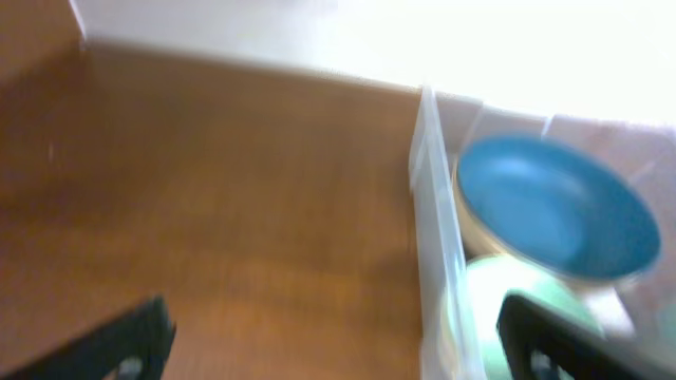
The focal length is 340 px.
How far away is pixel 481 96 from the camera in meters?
0.65

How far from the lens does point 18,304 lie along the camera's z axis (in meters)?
0.29

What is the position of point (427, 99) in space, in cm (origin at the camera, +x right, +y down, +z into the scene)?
(9.4, -9.7, 36.3)

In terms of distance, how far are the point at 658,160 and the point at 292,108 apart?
0.61 meters

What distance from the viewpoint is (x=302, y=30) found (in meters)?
0.61

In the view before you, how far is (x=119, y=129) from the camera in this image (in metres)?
0.47

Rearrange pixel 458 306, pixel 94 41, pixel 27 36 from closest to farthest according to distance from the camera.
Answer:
pixel 458 306 → pixel 27 36 → pixel 94 41

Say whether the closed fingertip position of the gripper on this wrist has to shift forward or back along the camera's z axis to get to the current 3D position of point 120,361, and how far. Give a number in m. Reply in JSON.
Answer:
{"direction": "back", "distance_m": 0.022}

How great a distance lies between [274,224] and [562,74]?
1.874 ft

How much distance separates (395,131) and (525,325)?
0.48m

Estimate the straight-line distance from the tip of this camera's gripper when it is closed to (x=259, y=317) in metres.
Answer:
0.24

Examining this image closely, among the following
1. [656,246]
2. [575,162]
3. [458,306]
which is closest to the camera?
[458,306]

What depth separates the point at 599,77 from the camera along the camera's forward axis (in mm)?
598

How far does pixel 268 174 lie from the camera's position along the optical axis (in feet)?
1.45

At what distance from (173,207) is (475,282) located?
324 millimetres

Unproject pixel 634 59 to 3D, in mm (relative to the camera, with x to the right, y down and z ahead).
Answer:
(497, -221, 571)

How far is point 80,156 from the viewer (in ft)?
1.40

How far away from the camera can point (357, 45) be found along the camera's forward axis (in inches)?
24.26

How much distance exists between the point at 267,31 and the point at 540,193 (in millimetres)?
516

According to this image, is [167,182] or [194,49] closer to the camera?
[167,182]

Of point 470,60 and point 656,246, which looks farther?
point 470,60

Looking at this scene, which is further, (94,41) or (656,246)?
(94,41)

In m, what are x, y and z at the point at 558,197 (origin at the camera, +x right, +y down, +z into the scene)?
(0.267, 0.009, 0.415)

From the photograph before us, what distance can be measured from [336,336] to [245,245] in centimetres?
13.3

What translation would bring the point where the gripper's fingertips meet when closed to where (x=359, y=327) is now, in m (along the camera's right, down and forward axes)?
(0.020, 0.092, 0.218)

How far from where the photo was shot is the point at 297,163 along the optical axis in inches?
18.28

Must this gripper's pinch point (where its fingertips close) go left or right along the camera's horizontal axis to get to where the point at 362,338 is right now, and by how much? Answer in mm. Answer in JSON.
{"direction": "right", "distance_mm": 22}
